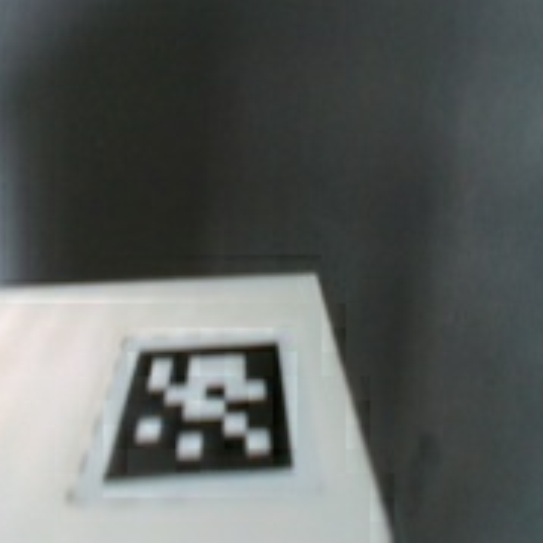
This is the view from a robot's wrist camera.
> how much further back is the spot at (386, 462) compared to the spot at (235, 16)
21 mm
> Measure how far the dark table at (426, 213) and the spot at (10, 207) are from each other.
102 mm
> How far does the camera sit from the spot at (447, 141)?
116 mm
> Could you estimate how far the spot at (532, 401) is from the camera?
128 mm
> Looking at this photo, what's the depth of the dark table at (426, 213)?
119 mm
